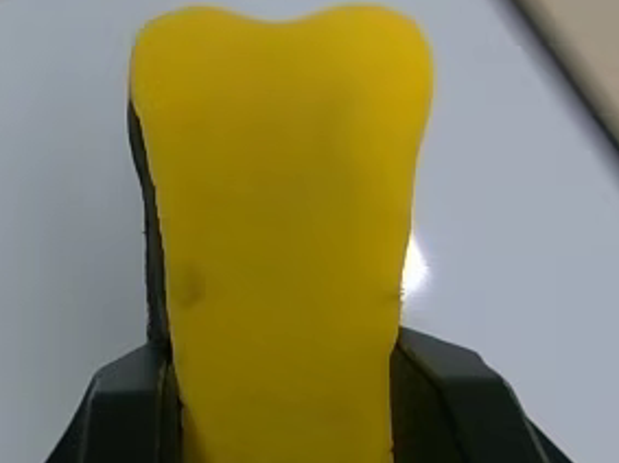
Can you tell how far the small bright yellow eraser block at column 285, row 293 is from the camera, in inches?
3.6 inches.
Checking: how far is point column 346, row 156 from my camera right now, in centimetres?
9.4 centimetres.
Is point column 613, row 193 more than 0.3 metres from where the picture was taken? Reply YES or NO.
NO.
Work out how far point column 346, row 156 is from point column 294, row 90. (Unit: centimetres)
0.9 centimetres.
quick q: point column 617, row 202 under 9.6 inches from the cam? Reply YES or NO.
YES.
